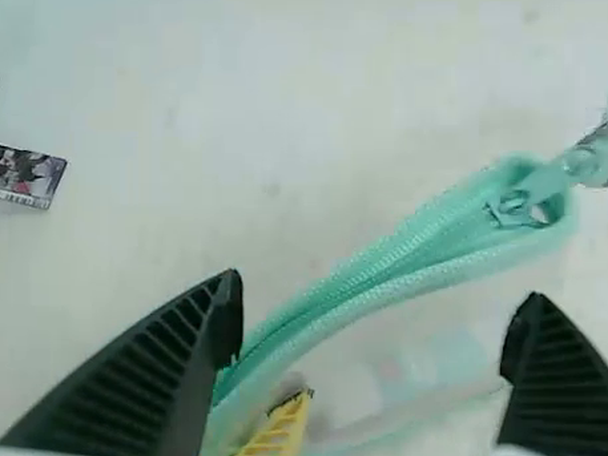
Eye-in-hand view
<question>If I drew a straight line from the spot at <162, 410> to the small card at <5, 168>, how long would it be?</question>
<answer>Between the spot at <162, 410> and the small card at <5, 168>, the distance is 52.0 cm.</answer>
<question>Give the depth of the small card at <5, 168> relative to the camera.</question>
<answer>Looking through the camera, the small card at <5, 168> is about 54.0 cm away.</answer>
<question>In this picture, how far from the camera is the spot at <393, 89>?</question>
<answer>The spot at <393, 89> appears at a camera distance of 44.5 cm.</answer>
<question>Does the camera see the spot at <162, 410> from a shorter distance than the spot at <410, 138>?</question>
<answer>Yes.</answer>
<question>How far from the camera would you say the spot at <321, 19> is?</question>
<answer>The range from the camera to the spot at <321, 19> is 48.6 cm.</answer>
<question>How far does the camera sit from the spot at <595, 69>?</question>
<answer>The spot at <595, 69> has a depth from the camera of 40.1 cm.</answer>
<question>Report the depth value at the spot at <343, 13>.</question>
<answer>The photo places the spot at <343, 13> at a depth of 48.1 cm.</answer>
